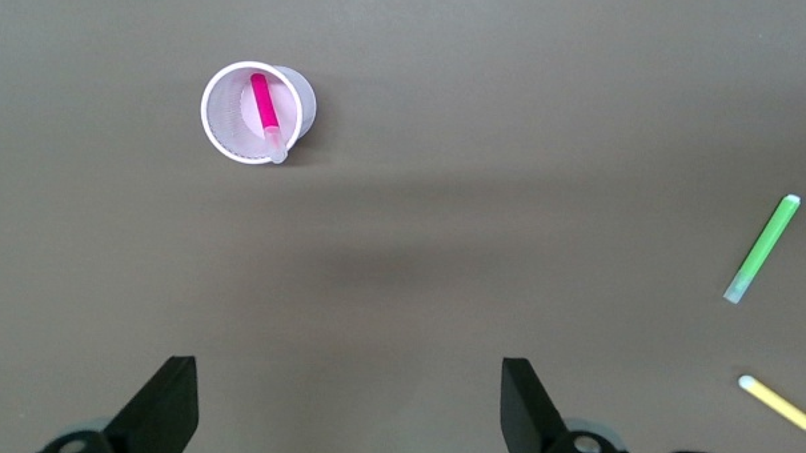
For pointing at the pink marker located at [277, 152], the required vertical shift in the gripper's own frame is up.
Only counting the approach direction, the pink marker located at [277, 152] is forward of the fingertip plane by 11.3 in.
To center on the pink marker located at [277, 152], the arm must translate left.
